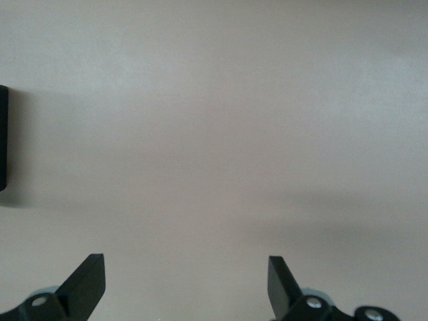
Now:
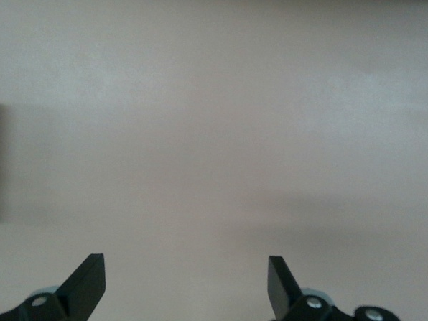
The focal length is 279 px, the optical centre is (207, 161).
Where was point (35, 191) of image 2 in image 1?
[58, 177]
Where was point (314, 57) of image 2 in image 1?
[340, 39]
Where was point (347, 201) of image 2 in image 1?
[373, 190]
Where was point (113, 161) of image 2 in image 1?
[133, 147]
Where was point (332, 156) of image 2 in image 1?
[357, 143]
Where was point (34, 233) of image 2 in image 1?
[57, 218]
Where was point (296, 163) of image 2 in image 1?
[320, 150]
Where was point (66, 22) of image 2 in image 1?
[87, 8]
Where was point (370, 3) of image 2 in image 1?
out of view
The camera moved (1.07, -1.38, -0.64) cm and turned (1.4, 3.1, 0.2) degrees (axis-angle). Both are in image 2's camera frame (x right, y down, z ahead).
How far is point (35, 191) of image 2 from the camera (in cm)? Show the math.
In image 1: (58, 177)
Lens distortion: small
Corrected for the turn = (58, 177) rotated by (-1.4, -3.1, -0.2) degrees = (38, 185)
Shift in y = 185 - 191 = -6 px, too small to triangulate
Estimated depth ~ 58.0 cm
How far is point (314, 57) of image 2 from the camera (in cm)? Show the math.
In image 1: (340, 39)
Lens distortion: small
Corrected for the turn = (340, 39) rotated by (-1.4, -3.1, -0.2) degrees = (320, 49)
Shift in y = 49 - 57 = -8 px, too small to triangulate
Estimated depth ~ 55.8 cm
